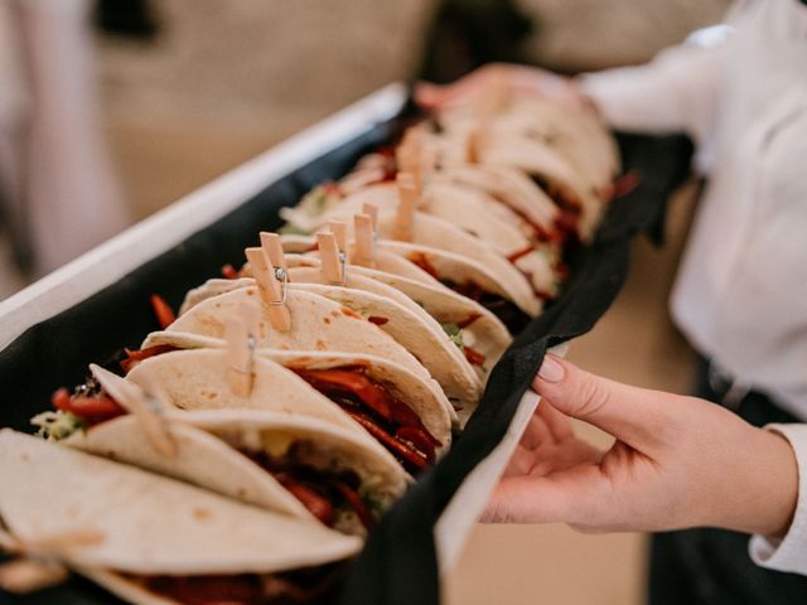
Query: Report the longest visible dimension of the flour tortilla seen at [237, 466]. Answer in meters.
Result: About 0.139 meters.
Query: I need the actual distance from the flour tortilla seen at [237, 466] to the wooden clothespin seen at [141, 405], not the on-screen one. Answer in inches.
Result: Close to 1.8 inches.
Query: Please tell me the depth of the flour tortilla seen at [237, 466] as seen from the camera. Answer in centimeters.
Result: About 37.0 centimeters from the camera.
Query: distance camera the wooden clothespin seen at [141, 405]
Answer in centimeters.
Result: About 36.7 centimeters.
